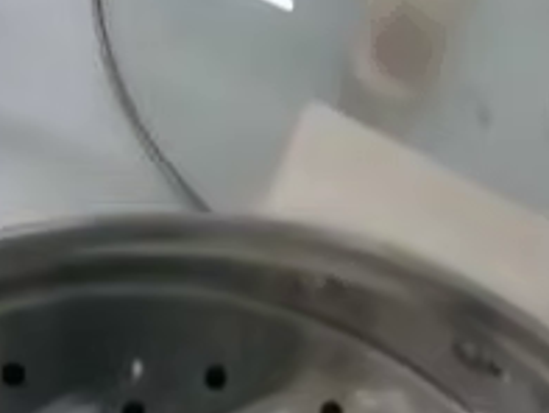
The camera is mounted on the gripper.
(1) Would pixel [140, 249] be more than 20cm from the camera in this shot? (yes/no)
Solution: Yes.
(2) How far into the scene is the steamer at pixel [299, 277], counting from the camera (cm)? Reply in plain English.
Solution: The camera is separated from the steamer at pixel [299, 277] by 25.5cm.
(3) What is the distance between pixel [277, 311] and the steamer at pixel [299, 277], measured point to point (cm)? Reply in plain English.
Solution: Pixel [277, 311] and the steamer at pixel [299, 277] are 1.3cm apart.
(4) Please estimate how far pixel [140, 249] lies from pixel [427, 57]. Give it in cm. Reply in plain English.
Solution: Between pixel [140, 249] and pixel [427, 57], the distance is 20.9cm.
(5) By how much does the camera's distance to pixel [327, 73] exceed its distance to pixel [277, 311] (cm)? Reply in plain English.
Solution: Along the optical axis, pixel [327, 73] is offset behind pixel [277, 311] by 19.0cm.
